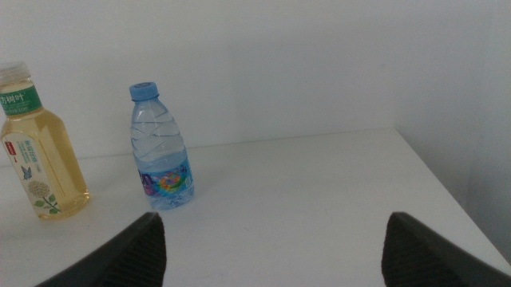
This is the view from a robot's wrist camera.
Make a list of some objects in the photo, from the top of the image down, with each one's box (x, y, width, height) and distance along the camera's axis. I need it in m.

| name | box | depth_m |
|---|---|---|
| yellow tea bottle | [0, 61, 89, 158] | 0.444 |
| blue plastic water bottle | [129, 82, 65, 128] | 0.445 |

